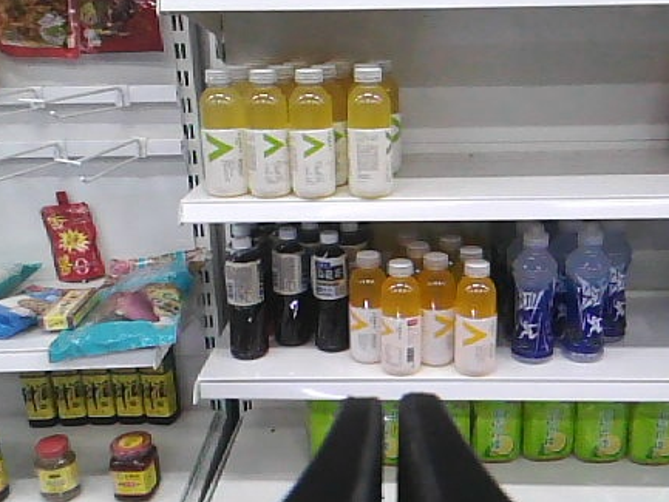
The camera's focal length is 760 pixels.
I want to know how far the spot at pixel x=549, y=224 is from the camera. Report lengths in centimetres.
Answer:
129.0cm.
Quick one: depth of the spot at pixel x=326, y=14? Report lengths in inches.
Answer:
52.1in.
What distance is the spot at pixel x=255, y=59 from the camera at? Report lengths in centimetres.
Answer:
137.5cm.
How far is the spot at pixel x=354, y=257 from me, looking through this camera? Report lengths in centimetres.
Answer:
127.7cm.
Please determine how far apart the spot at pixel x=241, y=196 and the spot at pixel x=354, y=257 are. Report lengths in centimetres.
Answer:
22.8cm.
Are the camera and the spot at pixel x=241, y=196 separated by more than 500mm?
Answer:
Yes.
